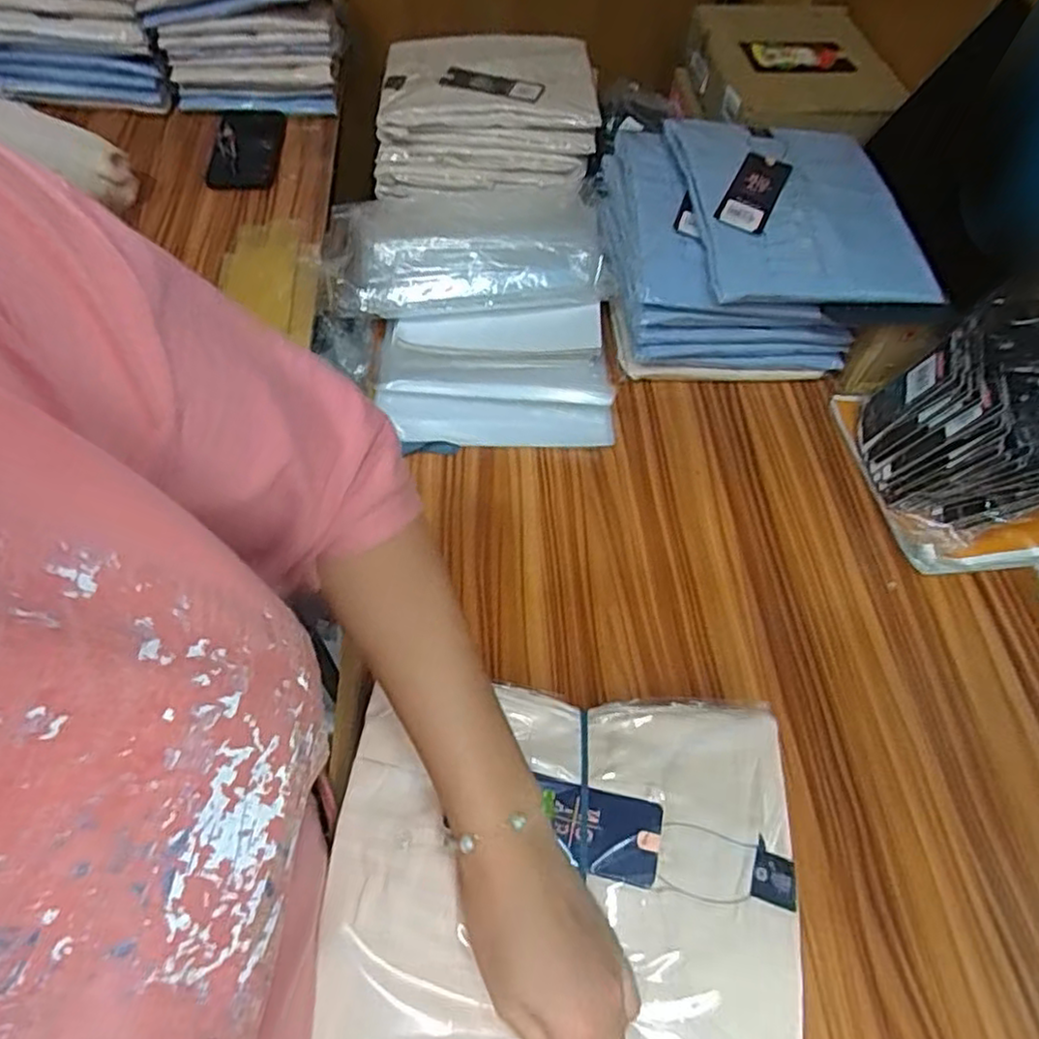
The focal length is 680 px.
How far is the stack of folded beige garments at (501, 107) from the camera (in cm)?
84.5
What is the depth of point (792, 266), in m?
0.632
